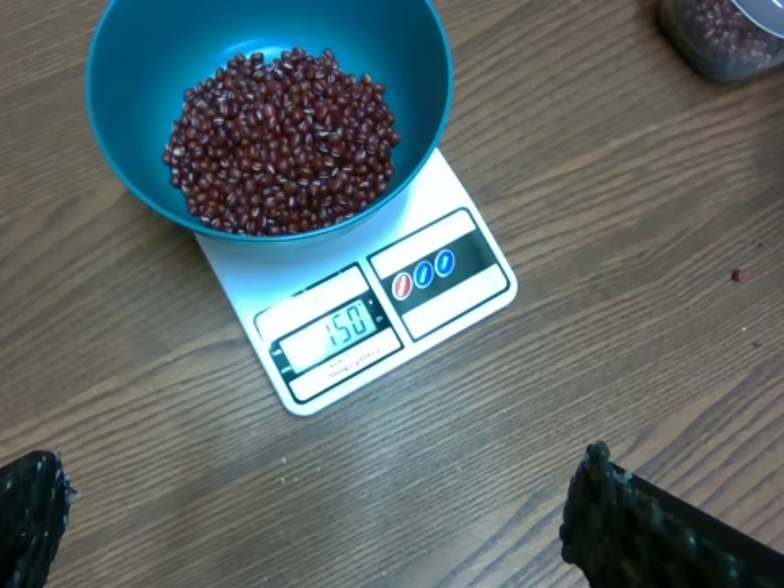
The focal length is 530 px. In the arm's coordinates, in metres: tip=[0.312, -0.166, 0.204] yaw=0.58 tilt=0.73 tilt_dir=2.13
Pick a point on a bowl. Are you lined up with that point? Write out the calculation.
Bowl: pixel (165, 41)
Where the gripper would land if lowered vertically: (314, 457)
Error right in the picture ≈ -0.083 m
Error up in the picture ≈ 0.213 m
Picture right, in the arm's axes = (cos(yaw), sin(yaw)) = (cos(0.58), sin(0.58)) = (0.836, 0.548)
Picture up, in the arm's axes = (-sin(yaw), cos(yaw)) = (-0.548, 0.836)
Move = error right × picture right + error up × picture up = -0.083 × (0.836, 0.548) + 0.213 × (-0.548, 0.836) = (-0.186, 0.133) m
Target = tip + move = (0.312, -0.166) + (-0.186, 0.133) = (0.126, -0.033) m
Distance to move = √((-0.186)² + 0.133²) = 0.229 m
Lined up (within 0.02 m)? 0.229 ≥ 0.02, so no
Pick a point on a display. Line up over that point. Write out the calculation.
Display: pixel (343, 327)
Where the gripper would land if lowered vertically: (314, 457)
Error right in the picture ≈ 0.016 m
Error up in the picture ≈ 0.071 m
Picture right, in the arm's axes = (cos(yaw), sin(yaw)) = (cos(0.58), sin(0.58)) = (0.836, 0.548)
Picture up, in the arm's axes = (-sin(yaw), cos(yaw)) = (-0.548, 0.836)
Move = error right × picture right + error up × picture up = 0.016 × (0.836, 0.548) + 0.071 × (-0.548, 0.836) = (-0.026, 0.068) m
Target = tip + move = (0.312, -0.166) + (-0.026, 0.068) = (0.286, -0.098) m
Distance to move = √((-0.026)² + 0.068²) = 0.073 m
Already lined up (within 0.02 m)? 0.073 ≥ 0.02, so no
